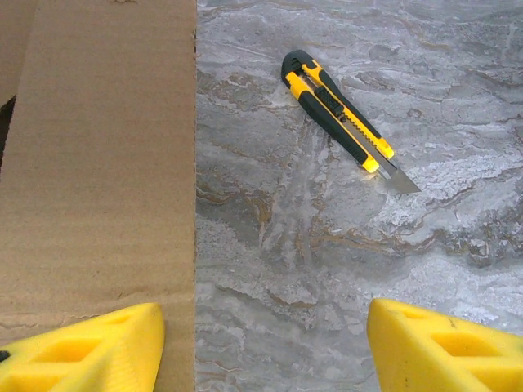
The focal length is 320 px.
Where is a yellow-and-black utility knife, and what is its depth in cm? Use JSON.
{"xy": [304, 77], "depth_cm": 30.9}
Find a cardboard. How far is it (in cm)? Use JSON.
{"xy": [96, 180], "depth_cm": 10.1}
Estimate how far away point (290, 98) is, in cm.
31.7
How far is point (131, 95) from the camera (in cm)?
11.2
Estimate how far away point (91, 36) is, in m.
0.120
